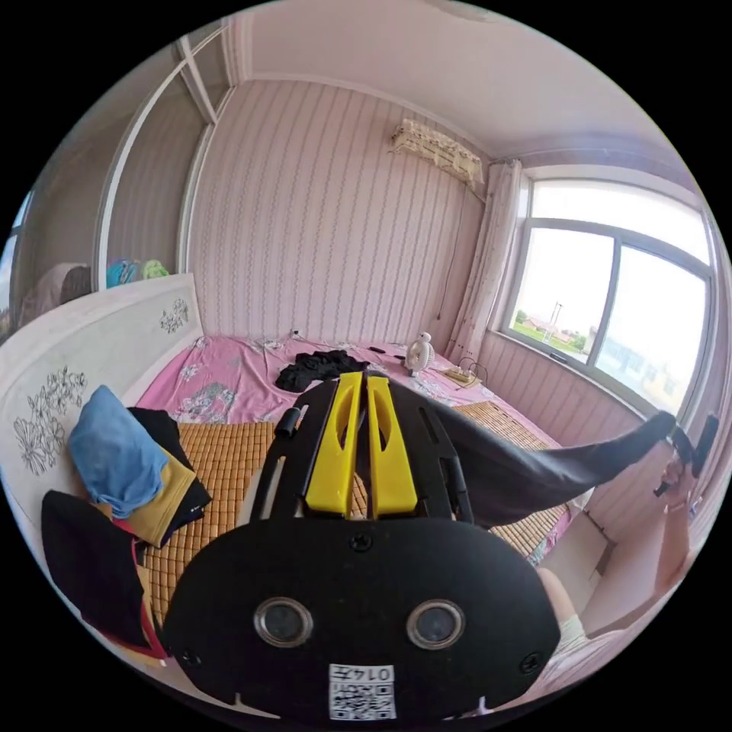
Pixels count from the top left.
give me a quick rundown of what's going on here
Someone is handling a dark gray garment over a bed using hand-held grippers, with one gripper in the foreground and another at the right. Folded clothes are stacked near the headboard and a black garment lies crumpled farther back. It's a bright bedroom with a large window.
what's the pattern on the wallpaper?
vertical stripes
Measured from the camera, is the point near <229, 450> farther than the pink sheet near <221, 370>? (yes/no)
no
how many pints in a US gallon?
8 pints
